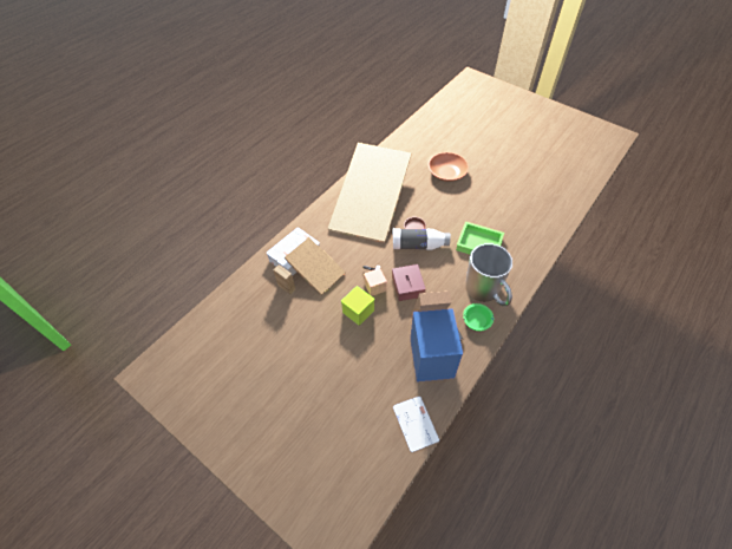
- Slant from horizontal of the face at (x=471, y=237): 1 degree
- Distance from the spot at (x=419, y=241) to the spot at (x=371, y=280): 14.9 cm
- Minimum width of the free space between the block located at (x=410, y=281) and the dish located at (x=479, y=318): 8.8 cm
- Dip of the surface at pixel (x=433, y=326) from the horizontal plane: 0 degrees
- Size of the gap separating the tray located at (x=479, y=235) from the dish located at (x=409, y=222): 8.3 cm
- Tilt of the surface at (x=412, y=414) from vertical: 90 degrees
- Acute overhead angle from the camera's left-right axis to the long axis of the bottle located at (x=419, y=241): 2 degrees
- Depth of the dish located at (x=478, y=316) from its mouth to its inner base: 1.5 cm
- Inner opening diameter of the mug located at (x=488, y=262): 7.9 cm
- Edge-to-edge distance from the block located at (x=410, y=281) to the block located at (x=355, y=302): 5.6 cm
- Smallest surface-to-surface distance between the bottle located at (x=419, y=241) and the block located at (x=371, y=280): 7.5 cm
